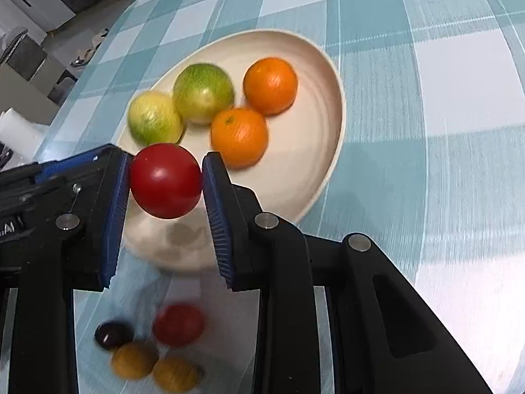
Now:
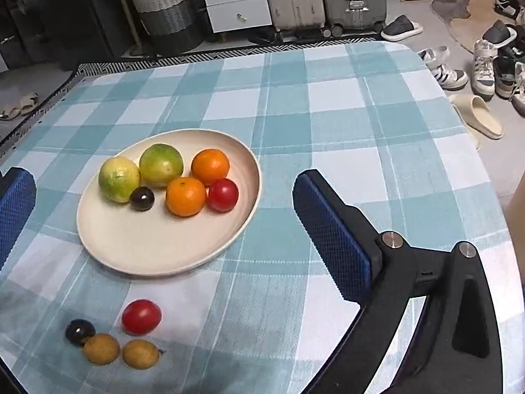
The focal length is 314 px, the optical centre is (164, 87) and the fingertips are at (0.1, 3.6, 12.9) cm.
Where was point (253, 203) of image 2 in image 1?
[337, 136]
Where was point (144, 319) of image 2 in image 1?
[182, 329]
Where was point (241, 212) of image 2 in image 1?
[320, 152]
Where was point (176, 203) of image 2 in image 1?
[225, 149]
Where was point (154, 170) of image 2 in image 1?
[190, 103]
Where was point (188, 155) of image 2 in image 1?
[239, 72]
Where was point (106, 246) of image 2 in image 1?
[139, 228]
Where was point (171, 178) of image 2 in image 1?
[215, 112]
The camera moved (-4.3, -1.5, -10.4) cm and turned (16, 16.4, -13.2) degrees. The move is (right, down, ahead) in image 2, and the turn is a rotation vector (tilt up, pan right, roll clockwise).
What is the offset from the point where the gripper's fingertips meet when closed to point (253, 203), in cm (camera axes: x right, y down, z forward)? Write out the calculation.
In image 1: (337, 136)
Lens distortion: noticeable, but triangulation still works here
Without the rotation = (337, 136) rotated by (-16, -16.4, 13.2) degrees = (219, 251)
Shift in y = 251 − 203 = 48 px
Pixels from centre = 251 − 87 = 164 px
Depth = (focal length × move down − pixels from centre × move ahead) / shift = (314 × (-1.5) − 164 × (-10.4)) / 48 = (-471 − (-1705.6)) / 48 = 1234.6 / 48 = 25.7 cm
Right of the camera ≈ 8.0 cm
Down from the camera ≈ 10.3 cm
Offset = (right, down, depth) − fingertips = (8.0, 10.3, 25.7) − (0.1, 3.6, 12.9) = (7.9, 6.7, 12.8) cm
Would closing now pinch that exact spot? no
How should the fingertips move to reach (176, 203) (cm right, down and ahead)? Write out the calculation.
In image 1: (225, 149)
Lens distortion: small
Without the rotation = (225, 149) rotated by (-16, -16.4, 13.2) degrees = (108, 250)
Shift in x = 108 − 176 = -68 px
Pixels from centre = 108 − 164 = -56 px
Depth = (focal length × move right − pixels from centre × move ahead) / shift = (314 × (-4.3) − (-56) × (-10.4)) / (-68) = (-1350.2 − 582.4) / (-68) = -1932.6 / (-68) = 28.4 cm
Right of the camera ≈ 1.2 cm
Down from the camera ≈ 11.0 cm
Offset = (right, down, depth) − fingertips = (1.2, 11.0, 28.4) − (0.1, 3.6, 12.9) = (1.1, 7.4, 15.5) cm
Would closing now pinch that exact spot? no
